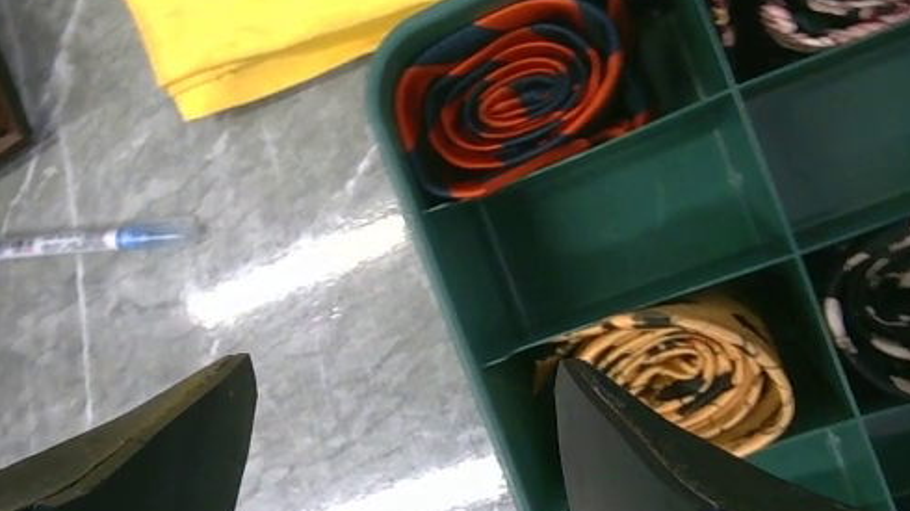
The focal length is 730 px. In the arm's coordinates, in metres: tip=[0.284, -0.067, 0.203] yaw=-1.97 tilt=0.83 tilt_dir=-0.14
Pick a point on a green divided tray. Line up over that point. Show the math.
Green divided tray: at (760, 170)
Going straight down, the gripper lands at: (536, 290)
Gap right in the image ~ 0.085 m
Gap up in the image ~ 0.049 m
Image right, in the arm's axes = (cos(yaw), sin(yaw)) = (cos(-1.97), sin(-1.97)) = (-0.389, -0.921)
Image up, in the arm's axes = (-sin(yaw), cos(yaw)) = (0.921, -0.389)
Move = gap right * image right + gap up * image up = 0.085 * (-0.389, -0.921) + 0.049 * (0.921, -0.389) = (0.012, -0.097) m
Goal = tip + move = (0.284, -0.067) + (0.012, -0.097) = (0.296, -0.164) m
Distance to move = sqrt(0.012**2 + (-0.097)**2) = 0.098 m
Already lined up (within 0.02 m)? 0.098 >= 0.02, so no
